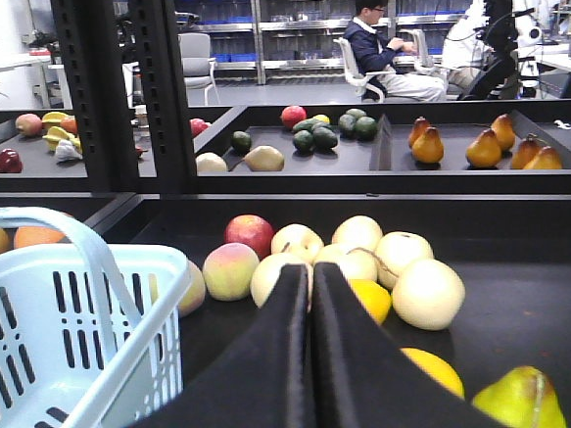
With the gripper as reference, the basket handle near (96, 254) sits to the left.
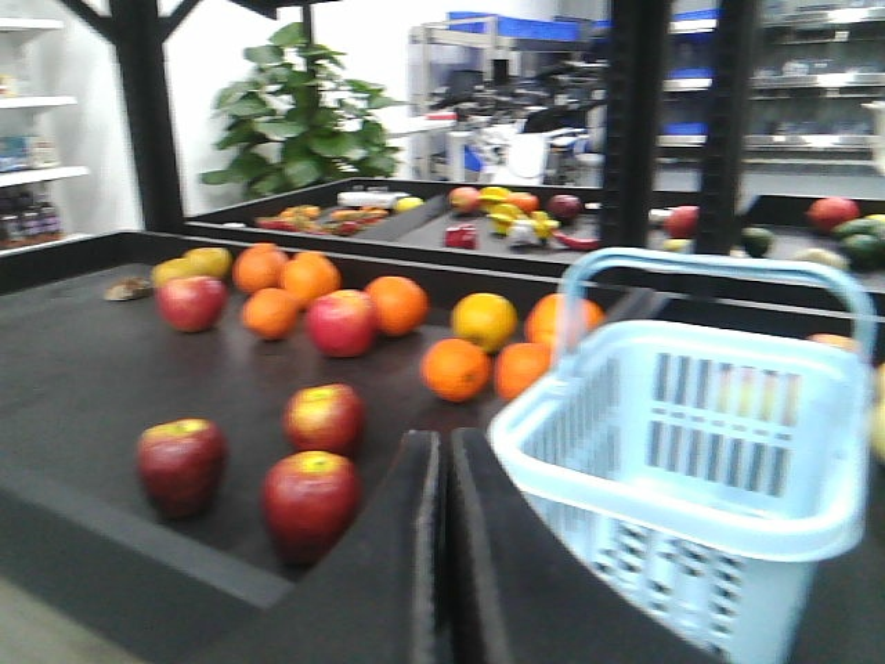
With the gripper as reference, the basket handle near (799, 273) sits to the right.
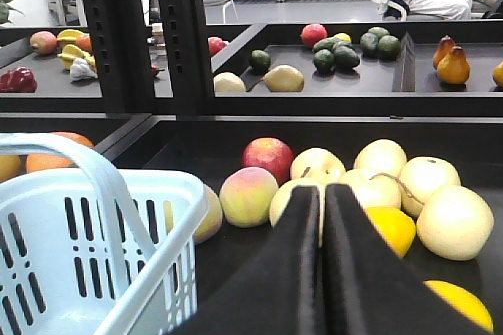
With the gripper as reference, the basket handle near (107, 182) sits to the left.
